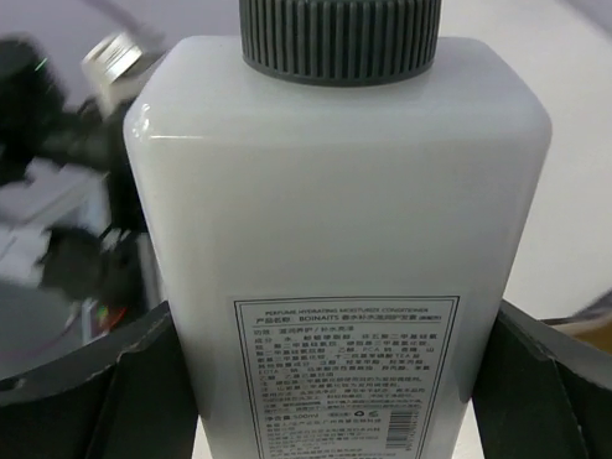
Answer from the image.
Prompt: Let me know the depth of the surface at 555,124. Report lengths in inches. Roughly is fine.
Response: 22

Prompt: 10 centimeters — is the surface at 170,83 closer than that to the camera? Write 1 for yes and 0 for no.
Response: 1

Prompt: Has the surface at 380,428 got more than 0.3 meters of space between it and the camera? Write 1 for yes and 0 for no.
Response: 0

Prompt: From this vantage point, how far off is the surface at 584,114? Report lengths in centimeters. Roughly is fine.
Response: 56

